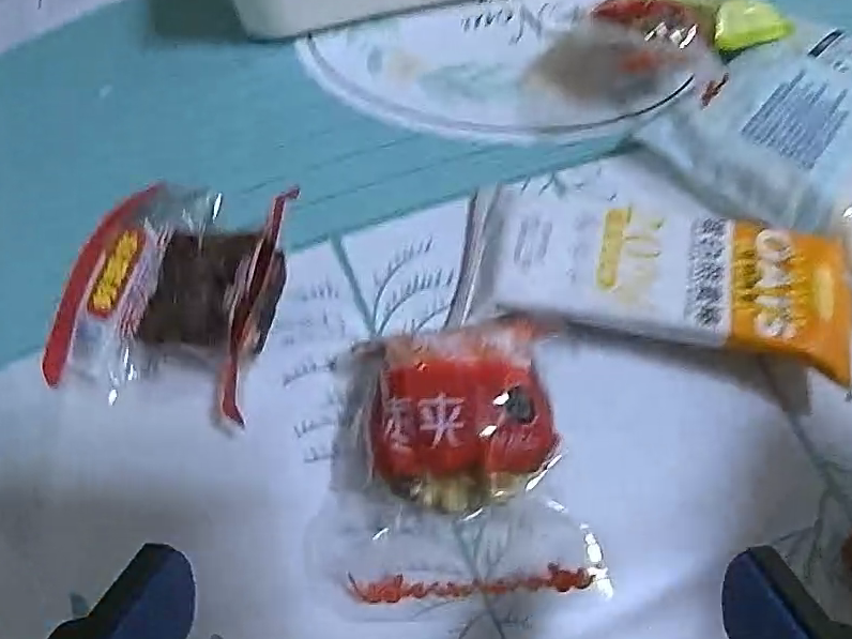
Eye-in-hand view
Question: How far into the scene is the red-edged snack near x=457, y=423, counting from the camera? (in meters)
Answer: Approximately 0.157 metres

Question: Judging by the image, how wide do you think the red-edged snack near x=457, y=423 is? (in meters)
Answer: Approximately 0.046 metres

